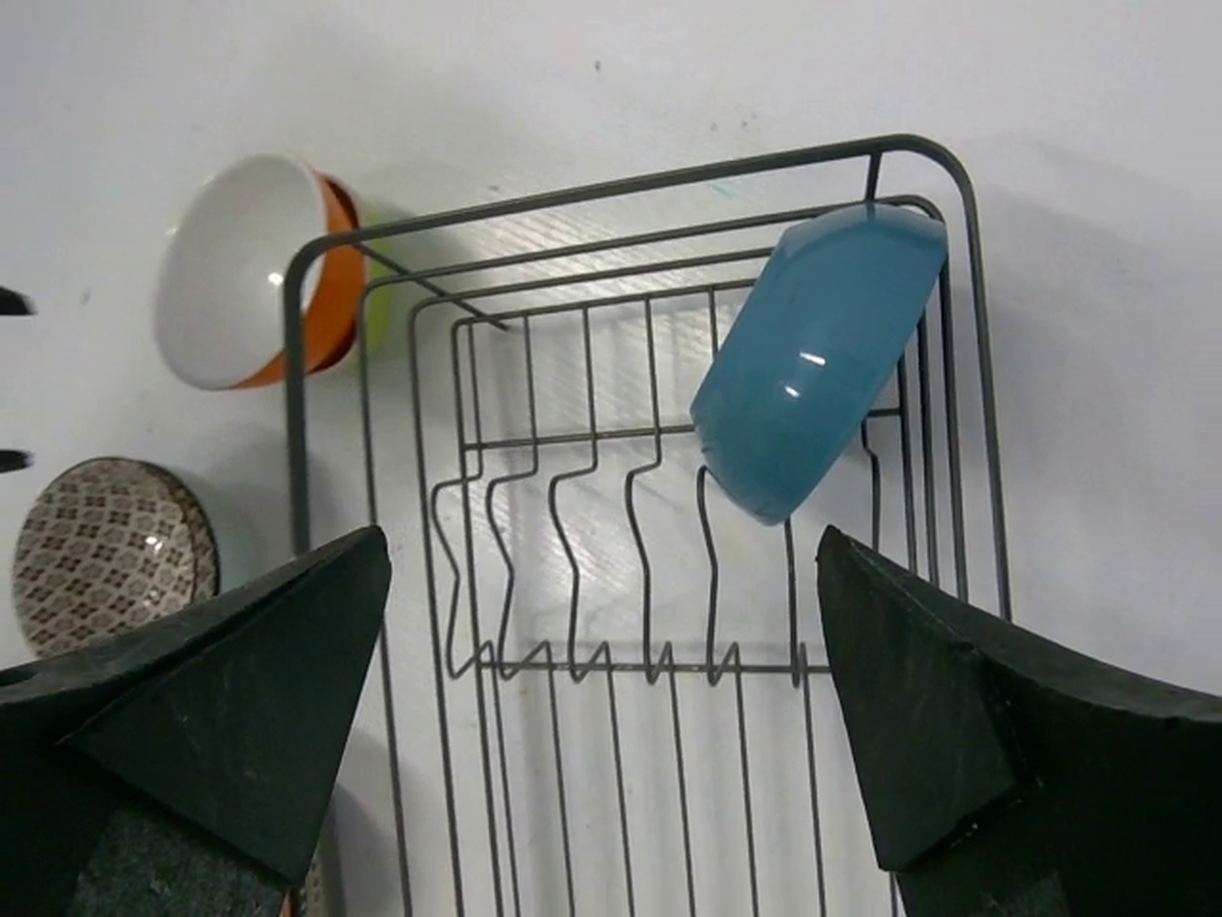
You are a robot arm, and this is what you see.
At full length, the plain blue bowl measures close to 0.104 m.
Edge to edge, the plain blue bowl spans 0.047 m.
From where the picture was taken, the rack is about 0.371 m away.
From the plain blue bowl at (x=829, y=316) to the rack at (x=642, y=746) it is 0.248 m.
